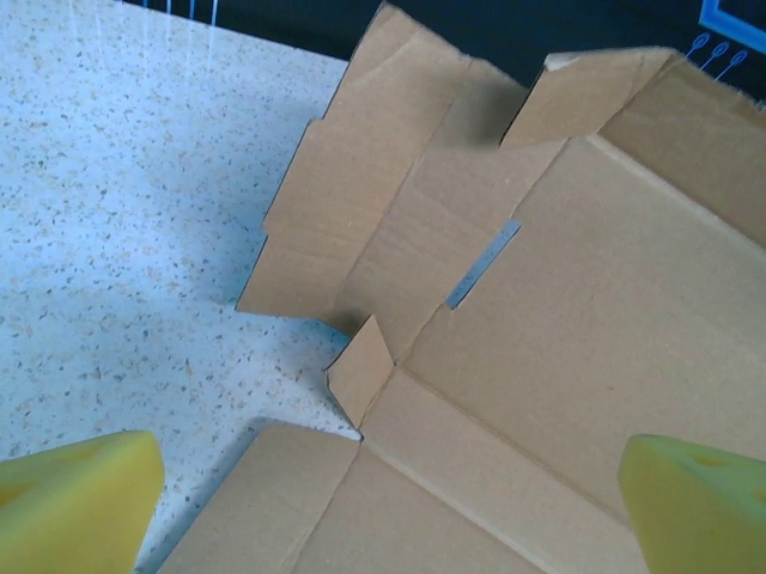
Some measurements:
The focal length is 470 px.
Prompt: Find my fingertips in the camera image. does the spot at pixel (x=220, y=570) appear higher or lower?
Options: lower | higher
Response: lower

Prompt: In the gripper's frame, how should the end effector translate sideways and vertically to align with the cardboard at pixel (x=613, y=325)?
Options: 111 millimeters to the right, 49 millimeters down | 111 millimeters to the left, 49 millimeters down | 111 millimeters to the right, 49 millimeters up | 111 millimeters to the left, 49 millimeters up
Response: 111 millimeters to the right, 49 millimeters down

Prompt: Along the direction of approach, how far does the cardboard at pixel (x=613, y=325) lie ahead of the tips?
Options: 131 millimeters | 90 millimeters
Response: 131 millimeters

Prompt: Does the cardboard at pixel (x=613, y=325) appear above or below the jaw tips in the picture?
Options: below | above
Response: above

